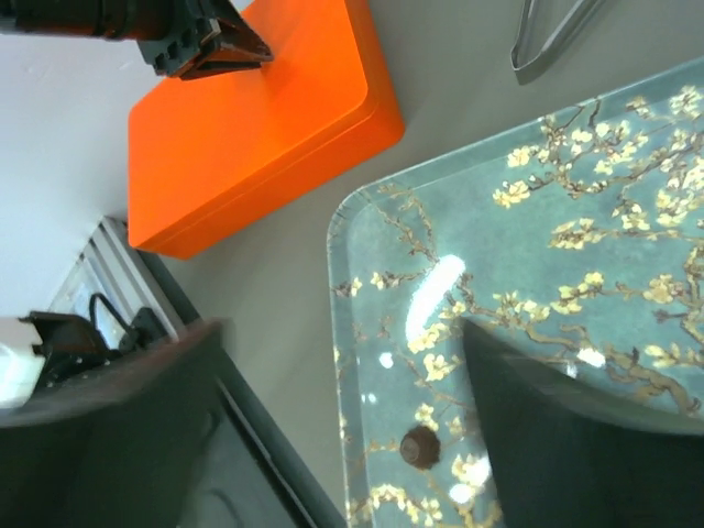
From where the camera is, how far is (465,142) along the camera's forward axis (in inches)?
13.84

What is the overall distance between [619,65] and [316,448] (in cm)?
37.4

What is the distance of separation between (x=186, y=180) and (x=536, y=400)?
427mm

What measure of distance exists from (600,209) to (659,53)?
11.4 centimetres

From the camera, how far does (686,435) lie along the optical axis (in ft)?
0.166

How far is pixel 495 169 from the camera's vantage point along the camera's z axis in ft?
1.080

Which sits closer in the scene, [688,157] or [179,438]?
[179,438]

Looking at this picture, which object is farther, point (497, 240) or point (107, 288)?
point (107, 288)

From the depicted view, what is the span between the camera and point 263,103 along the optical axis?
0.401 m

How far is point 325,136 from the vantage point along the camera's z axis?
1.193 feet

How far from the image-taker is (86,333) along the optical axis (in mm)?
405

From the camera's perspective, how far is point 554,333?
28.0cm

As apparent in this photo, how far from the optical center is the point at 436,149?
0.365m

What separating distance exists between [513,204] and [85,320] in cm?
40.9

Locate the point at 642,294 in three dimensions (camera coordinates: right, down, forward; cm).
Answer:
(17.7, 1.6, 25.9)

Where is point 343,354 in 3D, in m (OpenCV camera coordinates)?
(-0.007, 0.072, 0.357)

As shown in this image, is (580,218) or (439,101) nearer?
(580,218)
